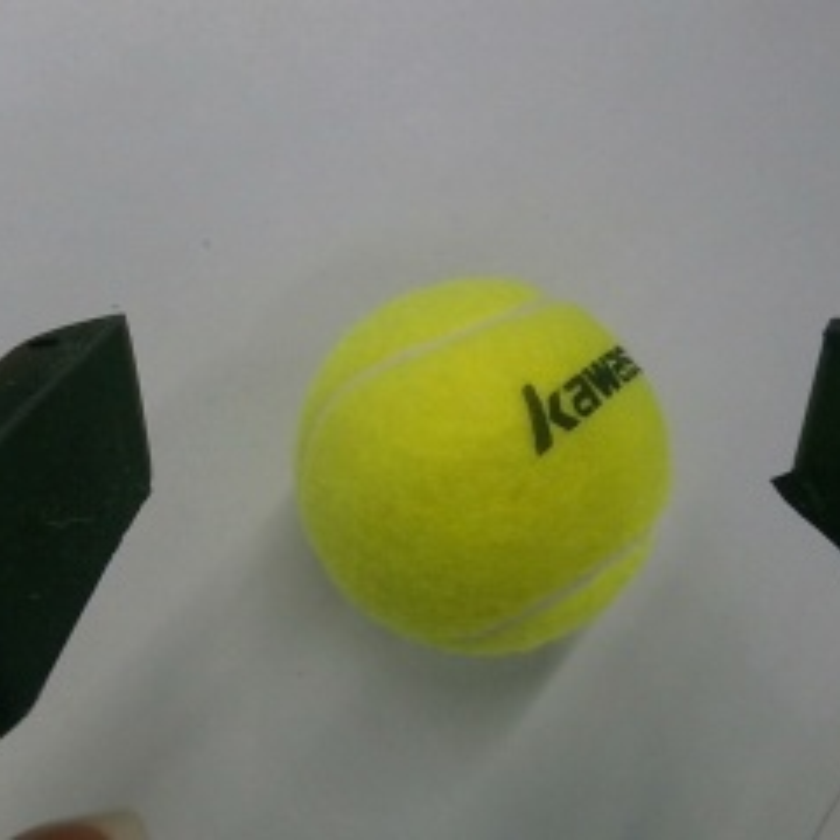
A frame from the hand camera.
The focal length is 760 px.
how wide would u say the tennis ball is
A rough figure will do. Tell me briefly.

The tennis ball: about 6 cm.

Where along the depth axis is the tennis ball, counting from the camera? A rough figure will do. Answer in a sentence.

I'd estimate 11 cm.

